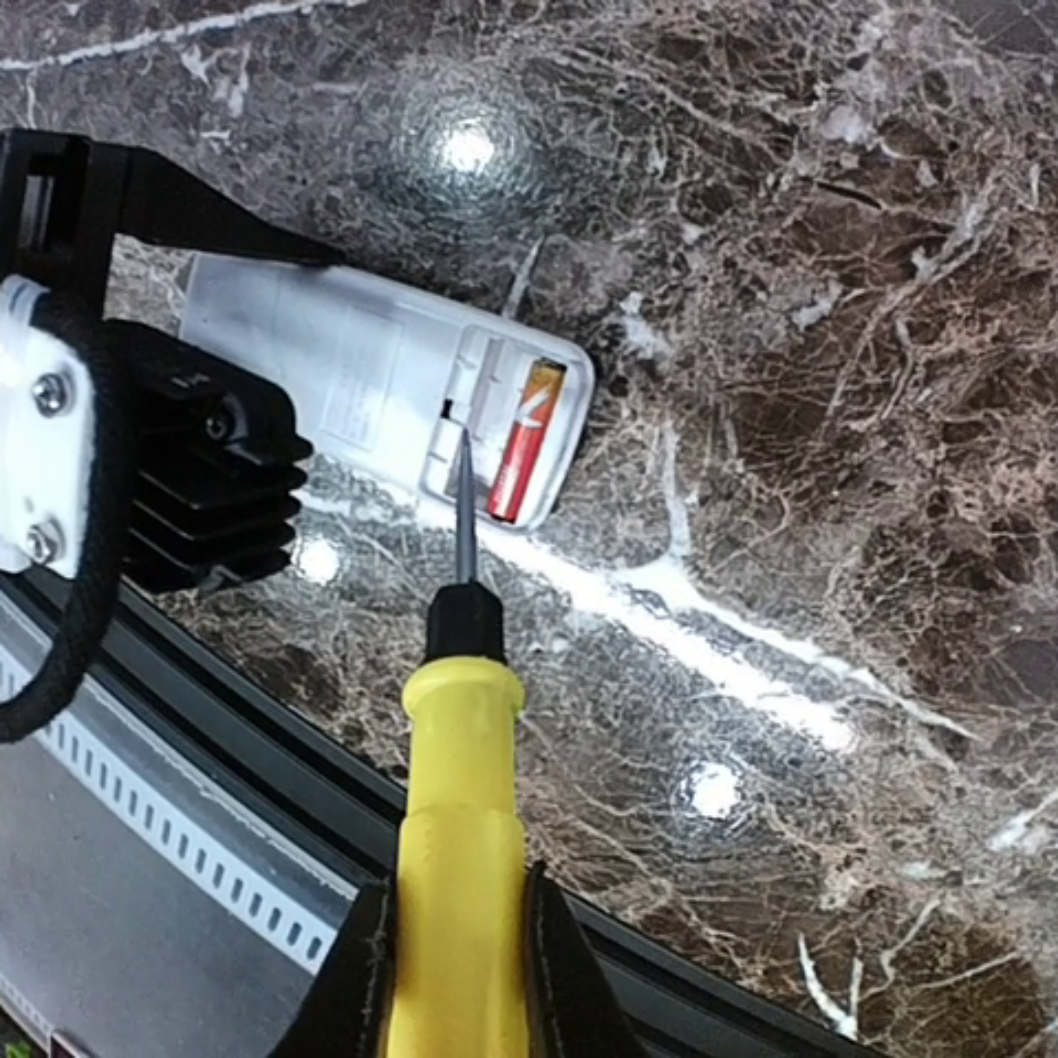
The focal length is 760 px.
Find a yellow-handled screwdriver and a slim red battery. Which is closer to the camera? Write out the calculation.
Yellow-handled screwdriver: pixel (461, 1008), depth ≈ 6.5 cm
Slim red battery: pixel (545, 380), depth ≈ 18.8 cm
Compare the depths: 6.5 < 18.8
Closer: yellow-handled screwdriver
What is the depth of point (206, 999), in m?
0.340
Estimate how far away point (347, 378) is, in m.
0.208
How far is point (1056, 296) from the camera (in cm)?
14.3
